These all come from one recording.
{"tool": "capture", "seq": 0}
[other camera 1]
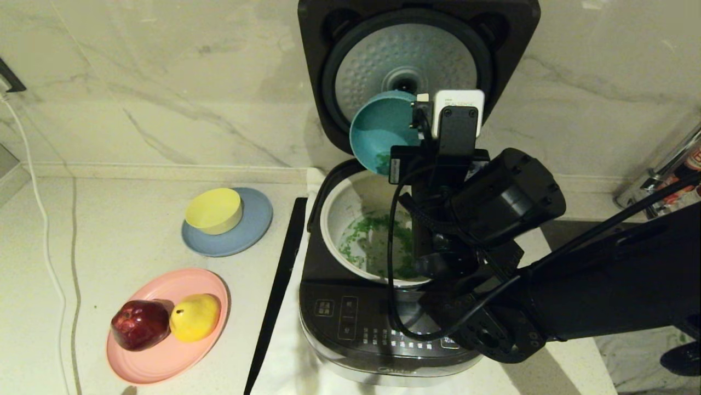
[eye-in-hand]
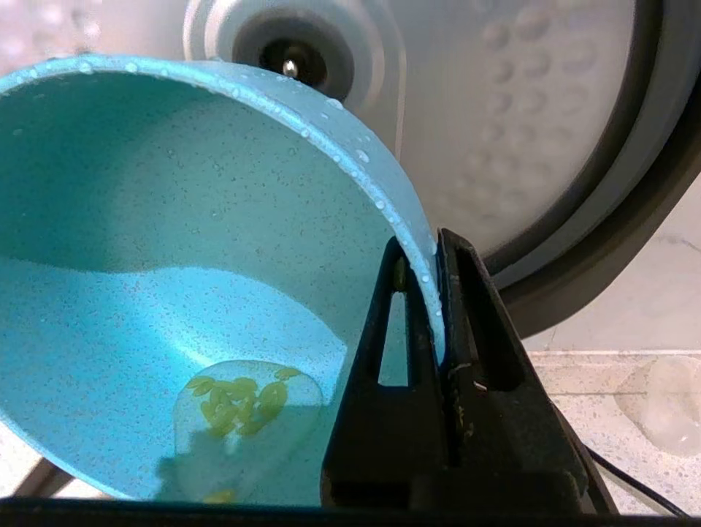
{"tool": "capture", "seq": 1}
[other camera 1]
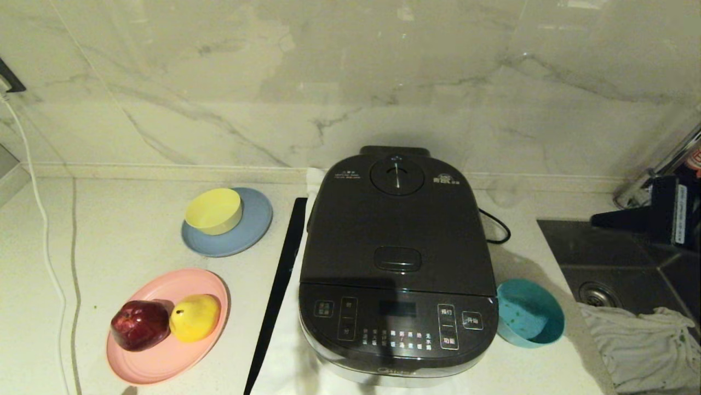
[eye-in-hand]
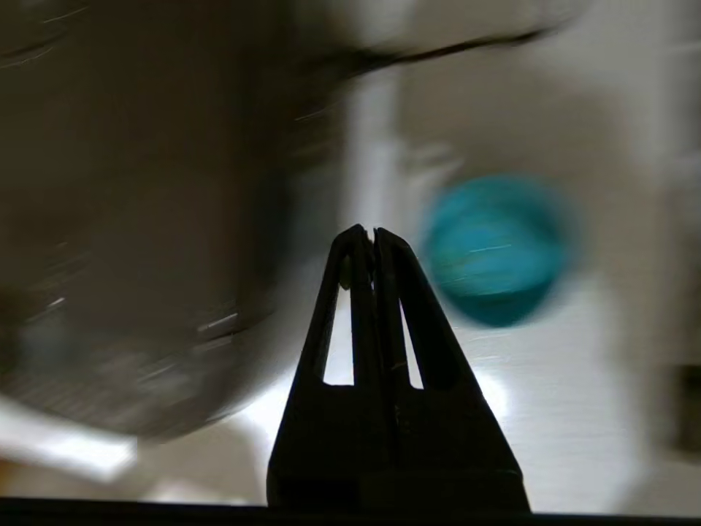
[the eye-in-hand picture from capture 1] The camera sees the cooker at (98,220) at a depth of 26 cm.
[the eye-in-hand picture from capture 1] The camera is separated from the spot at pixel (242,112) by 25 cm.
